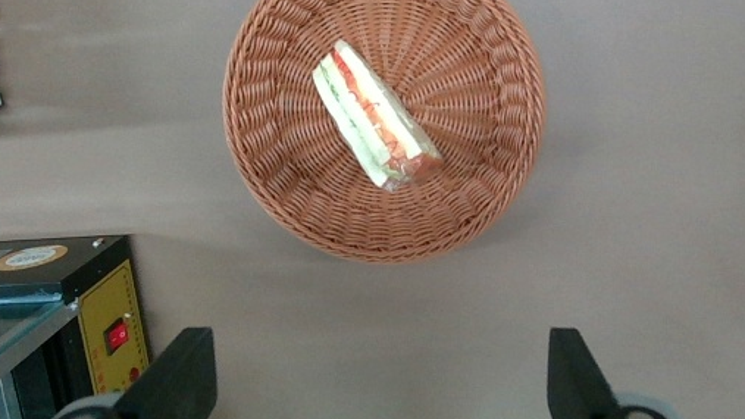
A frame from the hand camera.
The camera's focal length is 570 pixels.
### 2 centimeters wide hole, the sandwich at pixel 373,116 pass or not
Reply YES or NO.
NO.

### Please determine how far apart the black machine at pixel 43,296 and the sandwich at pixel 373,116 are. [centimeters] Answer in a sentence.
Between the black machine at pixel 43,296 and the sandwich at pixel 373,116, the distance is 32.0 centimeters.

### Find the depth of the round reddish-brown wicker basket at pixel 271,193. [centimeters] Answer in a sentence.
Seen from the camera, the round reddish-brown wicker basket at pixel 271,193 lies at a depth of 54.2 centimeters.

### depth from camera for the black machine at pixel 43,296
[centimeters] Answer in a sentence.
The depth of the black machine at pixel 43,296 is 48.1 centimeters.

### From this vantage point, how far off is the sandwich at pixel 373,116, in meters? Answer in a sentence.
Looking through the camera, the sandwich at pixel 373,116 is about 0.478 meters away.

